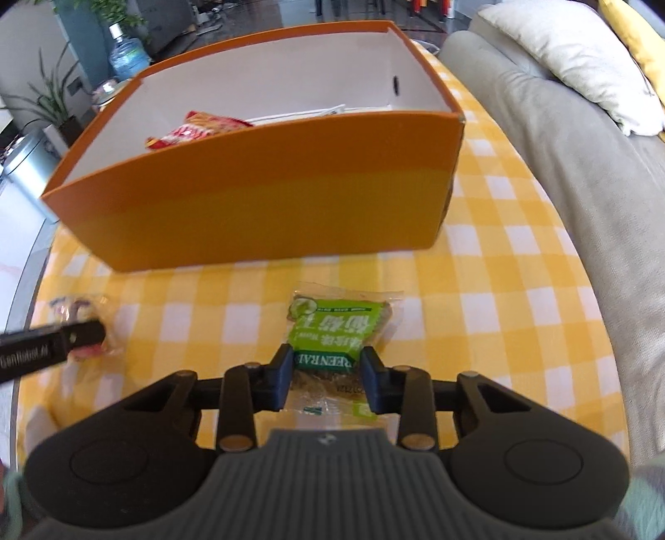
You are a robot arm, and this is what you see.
Prompt: I'm wondering how far the grey sofa at [582, 175] is from pixel [551, 183]. (in inches) Roughly is fine. Write numbers in words.
Response: two inches

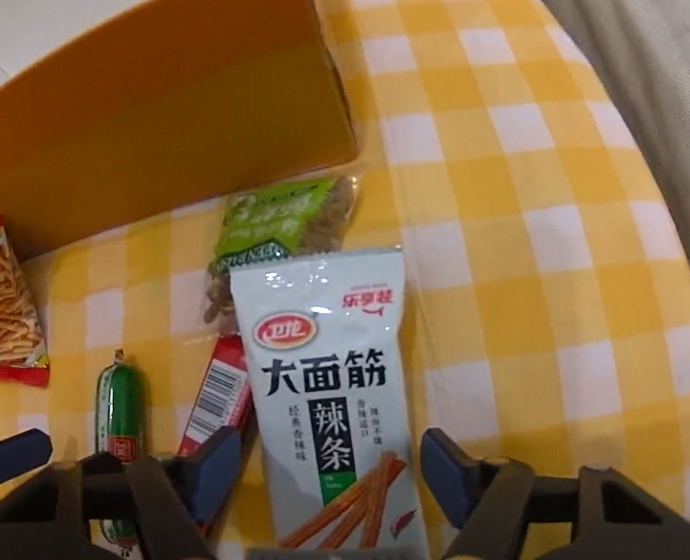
Prompt: I'm wondering how far pixel [372, 354] is from pixel [532, 306]. (in inches) Roughly is fine. Write numbers in words.
Response: three inches

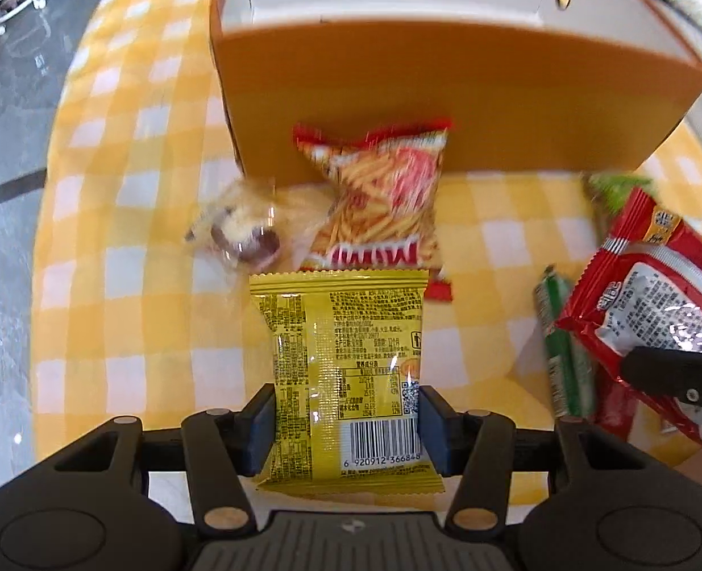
Prompt: I'm wondering how far the yellow snack packet at [345, 368] is from the green stick-shaped packet at [567, 353]. (in inches) Roughly is fine. Write numbers in words.
Response: five inches

